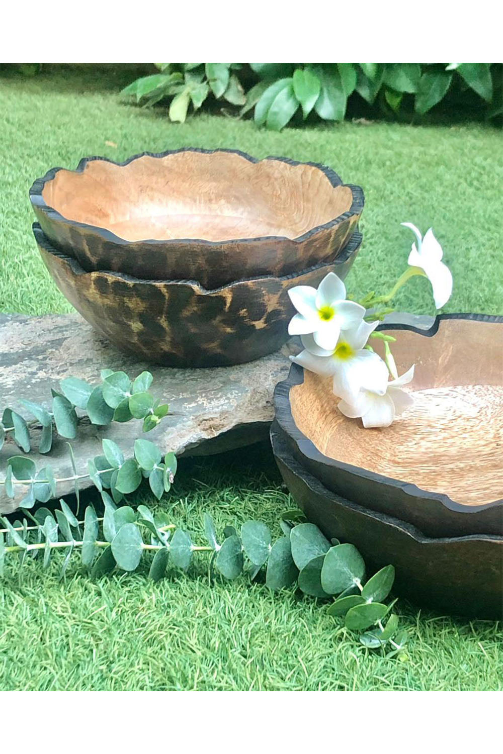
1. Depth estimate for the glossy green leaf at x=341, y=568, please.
Approximately 67.2 cm.
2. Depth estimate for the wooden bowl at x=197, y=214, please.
Approximately 99.1 cm.
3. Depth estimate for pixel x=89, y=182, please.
Approximately 93.5 cm.
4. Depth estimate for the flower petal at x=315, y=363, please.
Approximately 76.6 cm.
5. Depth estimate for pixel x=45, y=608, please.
Approximately 69.3 cm.
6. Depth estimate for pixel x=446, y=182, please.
Approximately 127.6 cm.
